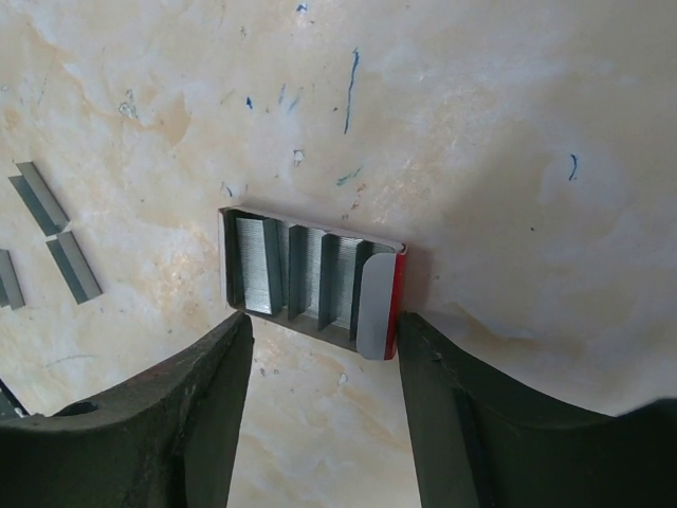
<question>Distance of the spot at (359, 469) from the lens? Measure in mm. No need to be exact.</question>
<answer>187mm</answer>
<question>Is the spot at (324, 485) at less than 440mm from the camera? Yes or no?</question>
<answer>Yes</answer>
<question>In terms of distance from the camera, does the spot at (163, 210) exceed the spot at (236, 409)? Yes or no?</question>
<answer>Yes</answer>
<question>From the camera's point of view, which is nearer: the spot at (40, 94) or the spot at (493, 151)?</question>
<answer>The spot at (493, 151)</answer>
